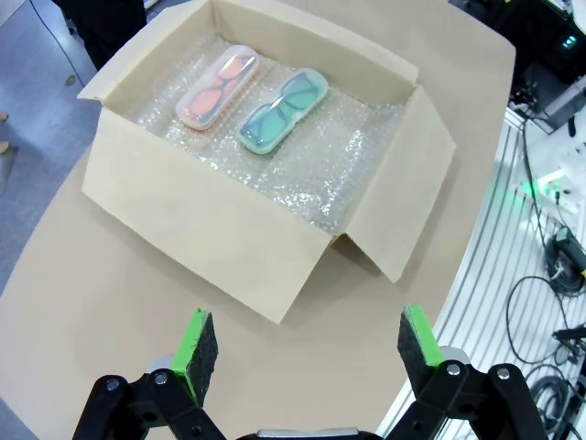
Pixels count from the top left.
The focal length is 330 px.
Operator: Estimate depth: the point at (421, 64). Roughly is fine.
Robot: Roughly 55 centimeters.
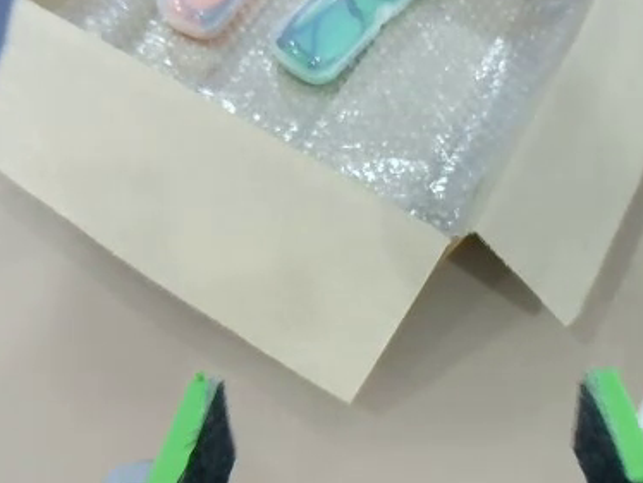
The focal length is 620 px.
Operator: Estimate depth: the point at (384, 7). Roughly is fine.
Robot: Roughly 46 centimeters.
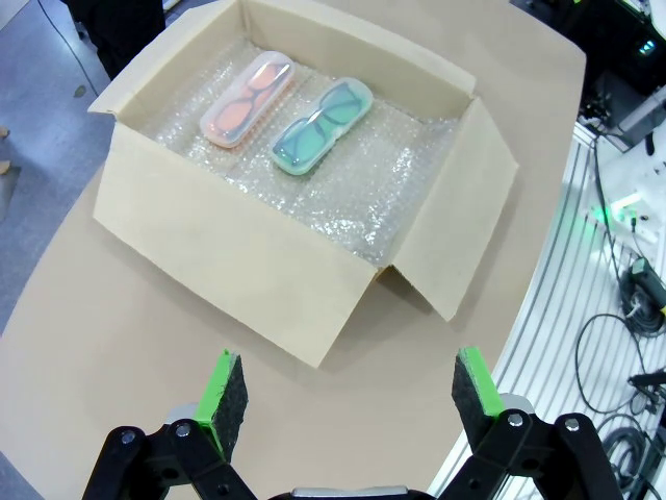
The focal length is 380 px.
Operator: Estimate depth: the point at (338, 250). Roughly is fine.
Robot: Roughly 35 centimeters.
